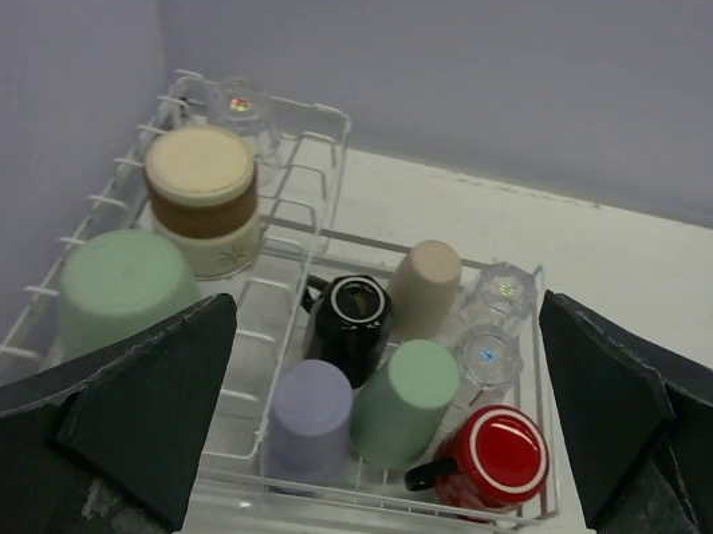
Question: Sorting by position in the frame with the highest in the image listed first, which of the beige cup at (425, 280) or the mint green cup at (401, 403) comes first?
Answer: the beige cup

Question: To keep clear of the black mug at (347, 332), which way should the gripper head, right or left, from the camera's view?
Answer: right

